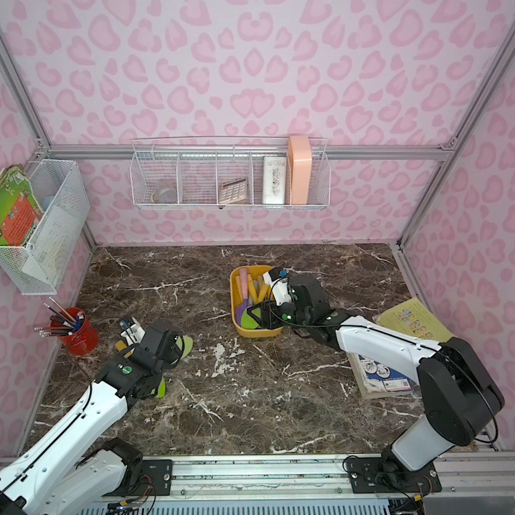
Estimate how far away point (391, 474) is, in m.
0.659
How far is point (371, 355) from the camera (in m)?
0.584
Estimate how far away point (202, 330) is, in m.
1.006
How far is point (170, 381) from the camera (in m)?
0.898
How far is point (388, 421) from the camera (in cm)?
82.8
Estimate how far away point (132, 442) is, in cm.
80.5
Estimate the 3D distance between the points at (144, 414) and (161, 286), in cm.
41.8
